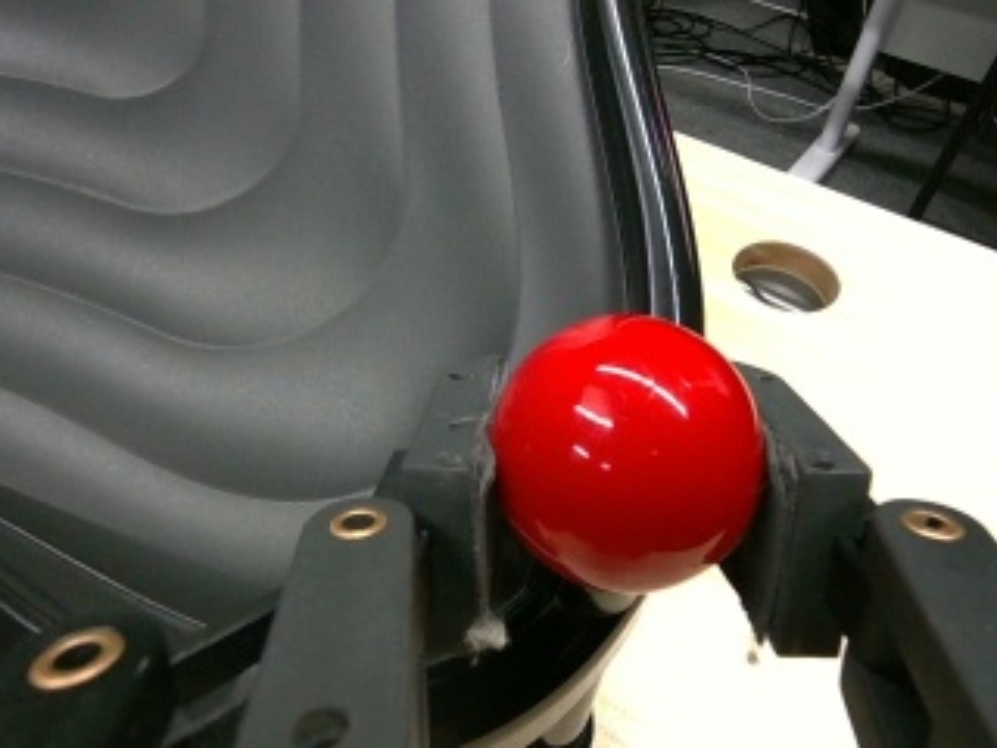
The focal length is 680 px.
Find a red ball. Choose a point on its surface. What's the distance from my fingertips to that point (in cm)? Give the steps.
Where the fingertips would meet: at (597, 412), depth ≈ 11.2 cm
Red ball: at (624, 425), depth ≈ 7.8 cm
Forward = object depth - fingertip depth = 7.8 - 11.2 = -3.4 cm
Right of the fingertips ≈ 0.0 cm
Down from the fingertips ≈ -0.1 cm
Straight-line distance = √(forward² + right² + down²) = √((-3.4)² + 0.0² + (-0.1)²) = 3.4 cm
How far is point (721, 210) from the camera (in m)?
0.348
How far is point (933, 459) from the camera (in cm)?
25.2
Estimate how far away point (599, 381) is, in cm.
8.1
